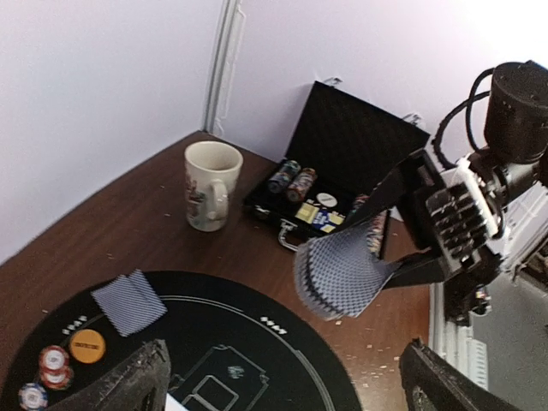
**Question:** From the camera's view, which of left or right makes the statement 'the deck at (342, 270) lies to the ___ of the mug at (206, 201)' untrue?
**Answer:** left

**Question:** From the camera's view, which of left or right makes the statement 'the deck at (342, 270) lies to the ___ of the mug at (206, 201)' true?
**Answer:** right

